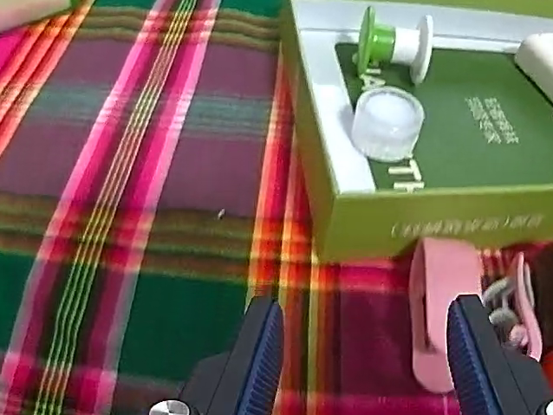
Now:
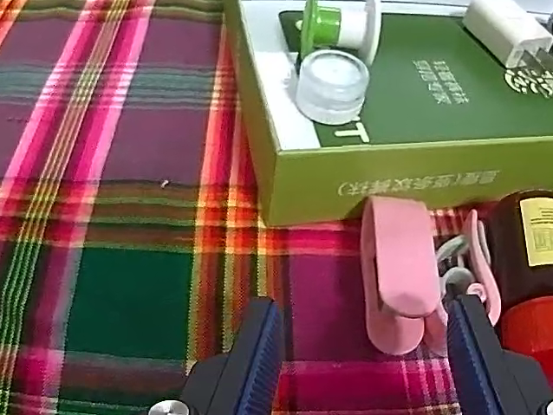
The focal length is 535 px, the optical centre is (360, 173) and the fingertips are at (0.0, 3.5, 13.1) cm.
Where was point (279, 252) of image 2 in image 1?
[330, 287]
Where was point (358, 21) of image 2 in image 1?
[410, 45]
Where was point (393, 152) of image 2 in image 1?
[445, 196]
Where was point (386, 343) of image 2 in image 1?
[429, 380]
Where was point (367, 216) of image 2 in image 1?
[418, 256]
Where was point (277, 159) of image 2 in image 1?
[334, 200]
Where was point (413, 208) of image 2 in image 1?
[461, 248]
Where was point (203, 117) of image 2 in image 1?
[259, 148]
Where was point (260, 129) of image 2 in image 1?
[317, 167]
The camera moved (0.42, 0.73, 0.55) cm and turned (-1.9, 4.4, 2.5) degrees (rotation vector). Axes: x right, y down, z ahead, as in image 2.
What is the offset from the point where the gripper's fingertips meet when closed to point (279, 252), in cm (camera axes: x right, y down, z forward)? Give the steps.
In image 1: (330, 287)
Lens distortion: too large to triangulate
Depth by eye ~ 16.7 cm
Right of the camera = (x - centre x) * depth / focal length = (279 - 360) * 16.7 / 535 = -2.5 cm
Down from the camera = (y - centre y) * depth / focal length = (252 - 173) * 16.7 / 535 = 2.5 cm
Offset = (right, down, depth) - fingertips = (-2.5, 2.5, 16.7) - (0.0, 3.5, 13.1) = (-2.5, -1.0, 3.6) cm
If I closed now, would that point be between the fingertips? no
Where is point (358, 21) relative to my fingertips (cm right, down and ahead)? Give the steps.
In image 1: (410, 45)
Lens distortion: too large to triangulate
Depth by eye ~ 22.2 cm
Right of the camera ~ -0.1 cm
Down from the camera ~ -6.5 cm
Offset = (right, down, depth) - fingertips = (-0.1, -6.5, 22.2) - (0.0, 3.5, 13.1) = (-0.1, -10.0, 9.1) cm
If I closed now, would that point be between the fingertips? no
